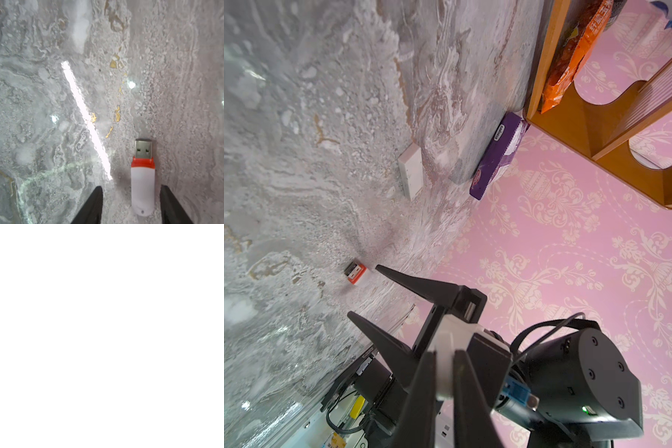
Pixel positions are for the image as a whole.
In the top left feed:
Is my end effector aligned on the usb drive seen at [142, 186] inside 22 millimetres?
yes
